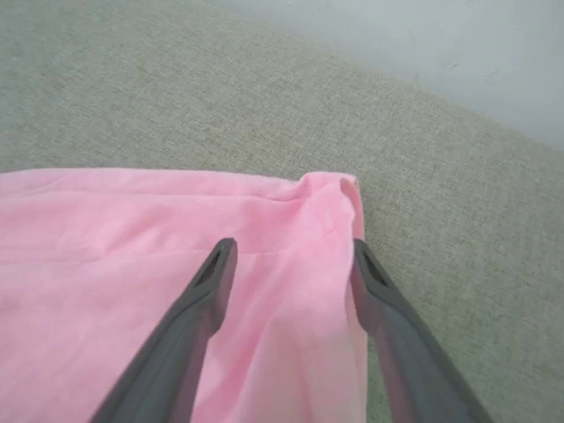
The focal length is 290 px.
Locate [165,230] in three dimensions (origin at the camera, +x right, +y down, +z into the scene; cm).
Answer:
(-5.2, 0.8, 13.1)

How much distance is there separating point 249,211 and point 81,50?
0.534 ft

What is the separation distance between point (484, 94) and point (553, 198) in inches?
6.79

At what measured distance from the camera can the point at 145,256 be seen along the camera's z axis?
0.126 m

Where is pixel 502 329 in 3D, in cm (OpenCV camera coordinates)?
(9.5, 5.1, 12.0)

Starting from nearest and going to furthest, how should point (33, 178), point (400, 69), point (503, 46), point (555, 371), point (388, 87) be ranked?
point (555, 371), point (33, 178), point (388, 87), point (503, 46), point (400, 69)

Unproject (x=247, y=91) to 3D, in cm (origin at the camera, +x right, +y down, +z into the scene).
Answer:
(-2.1, -7.1, 17.1)

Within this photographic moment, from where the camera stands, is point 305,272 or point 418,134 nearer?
point 305,272

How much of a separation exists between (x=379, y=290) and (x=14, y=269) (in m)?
0.147

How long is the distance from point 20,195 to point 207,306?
4.84 inches

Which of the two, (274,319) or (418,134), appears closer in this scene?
(274,319)

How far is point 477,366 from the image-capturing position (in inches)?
4.49

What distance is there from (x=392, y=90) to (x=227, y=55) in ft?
0.346

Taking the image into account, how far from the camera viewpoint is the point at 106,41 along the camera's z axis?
0.189 metres

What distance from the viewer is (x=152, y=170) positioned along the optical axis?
14.6cm

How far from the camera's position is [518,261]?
0.430 ft

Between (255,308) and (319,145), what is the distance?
0.293 feet

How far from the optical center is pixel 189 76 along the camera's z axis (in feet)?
0.577

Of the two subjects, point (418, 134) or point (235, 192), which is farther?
point (418, 134)

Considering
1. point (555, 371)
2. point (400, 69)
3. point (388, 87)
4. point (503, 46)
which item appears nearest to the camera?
point (555, 371)

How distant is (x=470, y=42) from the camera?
0.237 meters

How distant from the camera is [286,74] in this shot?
0.178 metres

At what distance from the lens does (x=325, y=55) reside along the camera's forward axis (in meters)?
0.186
